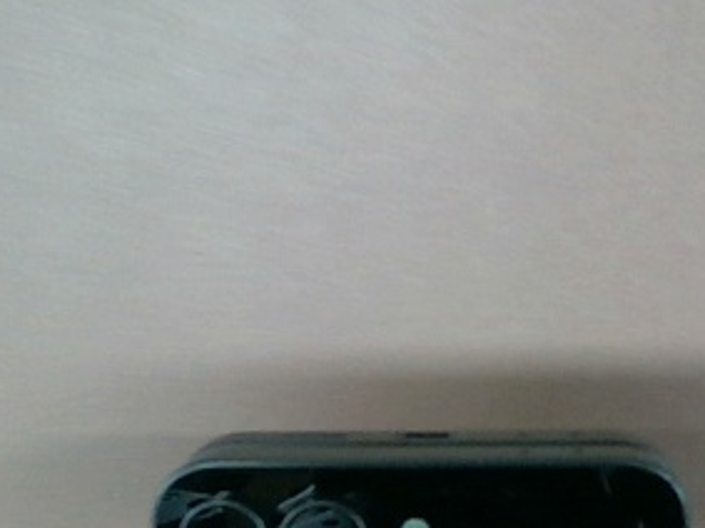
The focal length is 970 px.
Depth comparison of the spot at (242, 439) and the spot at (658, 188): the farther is the spot at (658, 188).
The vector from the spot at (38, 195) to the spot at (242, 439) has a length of 0.067 m.
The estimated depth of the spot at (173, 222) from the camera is 0.183 m.
